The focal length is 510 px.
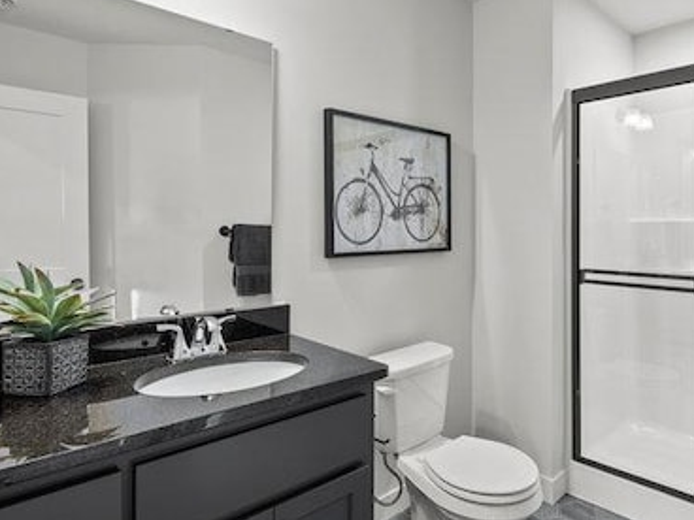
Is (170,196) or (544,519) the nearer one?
(170,196)

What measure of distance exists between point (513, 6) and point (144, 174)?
1.91m

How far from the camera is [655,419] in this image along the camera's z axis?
2.25m

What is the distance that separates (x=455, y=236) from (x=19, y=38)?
1833 millimetres

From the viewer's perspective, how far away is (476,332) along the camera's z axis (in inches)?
105

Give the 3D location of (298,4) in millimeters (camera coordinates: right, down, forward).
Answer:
(-169, -989, 1994)

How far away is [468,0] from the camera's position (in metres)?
2.59

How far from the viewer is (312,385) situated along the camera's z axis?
4.48 feet

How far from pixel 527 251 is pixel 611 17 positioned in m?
1.51

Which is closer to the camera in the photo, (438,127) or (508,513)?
(508,513)

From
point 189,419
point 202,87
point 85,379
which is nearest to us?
point 189,419

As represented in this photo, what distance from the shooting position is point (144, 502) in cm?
114

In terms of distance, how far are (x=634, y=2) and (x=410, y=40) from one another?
1298 millimetres

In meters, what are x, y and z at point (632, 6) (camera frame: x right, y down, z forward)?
(1.57, -1.39, 2.52)

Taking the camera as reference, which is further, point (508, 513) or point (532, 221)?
point (532, 221)

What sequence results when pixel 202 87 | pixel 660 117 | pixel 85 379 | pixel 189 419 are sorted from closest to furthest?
pixel 189 419 < pixel 85 379 < pixel 202 87 < pixel 660 117

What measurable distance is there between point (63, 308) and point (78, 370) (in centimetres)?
16

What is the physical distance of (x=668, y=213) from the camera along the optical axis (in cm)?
214

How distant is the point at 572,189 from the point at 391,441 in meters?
1.44

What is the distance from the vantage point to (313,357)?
5.50 feet

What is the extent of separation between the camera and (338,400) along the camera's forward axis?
1.42 m

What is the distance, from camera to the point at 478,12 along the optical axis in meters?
2.59

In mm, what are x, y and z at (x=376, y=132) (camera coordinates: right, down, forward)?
(143, -556, 2217)
